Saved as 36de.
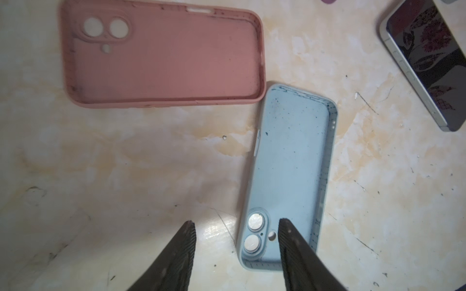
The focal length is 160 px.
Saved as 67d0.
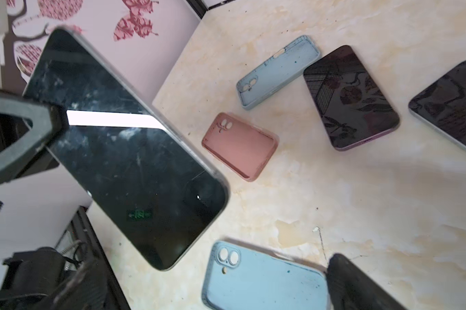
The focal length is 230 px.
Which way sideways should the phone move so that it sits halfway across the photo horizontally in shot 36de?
Left
